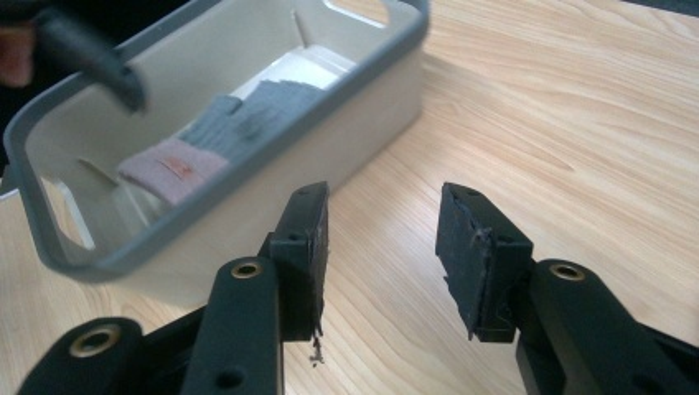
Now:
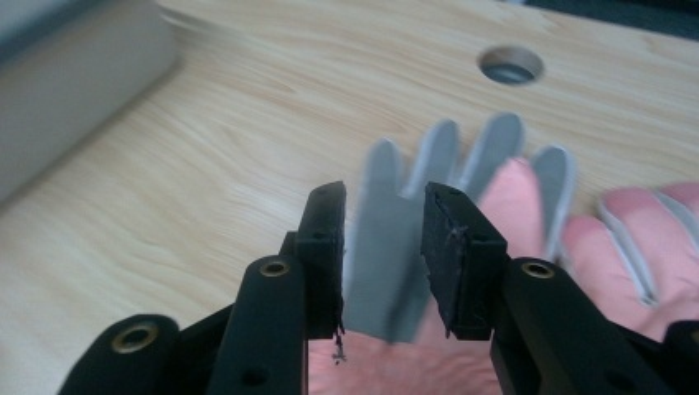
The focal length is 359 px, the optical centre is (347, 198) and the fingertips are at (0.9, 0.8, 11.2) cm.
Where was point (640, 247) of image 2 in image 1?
out of view
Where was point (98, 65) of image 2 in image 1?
[362, 120]
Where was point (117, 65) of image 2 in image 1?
[376, 118]
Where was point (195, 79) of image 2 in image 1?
[438, 133]
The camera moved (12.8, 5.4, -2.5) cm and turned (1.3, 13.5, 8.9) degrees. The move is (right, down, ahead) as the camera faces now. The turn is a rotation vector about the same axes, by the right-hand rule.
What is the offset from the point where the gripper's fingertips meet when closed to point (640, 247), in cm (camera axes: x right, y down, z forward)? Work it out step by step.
Match in image 1: out of view, so can't triangulate
Depth by eye ≈ 16.3 cm
Right of the camera = (x - centre x) · depth / focal length = (640 - 347) · 16.3 / 359 = 13.3 cm
Down from the camera = (y - centre y) · depth / focal length = (247 - 198) · 16.3 / 359 = 2.2 cm
Offset = (right, down, depth) - fingertips = (13.3, 2.2, 16.3) - (0.9, 0.8, 11.2) = (12.4, 1.4, 5.1) cm
Between the fingers? no
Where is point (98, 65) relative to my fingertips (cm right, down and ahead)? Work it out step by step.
Match in image 1: (362, 120)
Lens distortion: small
Corrected for the turn = (362, 120) rotated by (-1.3, -13.5, -8.9) degrees = (265, 132)
Shift in x = 265 - 98 = 167 px
Pixels from centre = 265 - 347 = -82 px
Depth = (focal length · move right - pixels from centre · move ahead) / shift = (359 · 12.8 - (-82) · (-2.5)) / 167 = (4595.2 - 205) / 167 = 4390.2 / 167 = 26.3 cm
Right of the camera ≈ -18.5 cm
Down from the camera ≈ -9.9 cm
Offset = (right, down, depth) - fingertips = (-18.5, -9.9, 26.3) - (0.9, 0.8, 11.2) = (-19.4, -10.7, 15.1) cm
Between the fingers? no
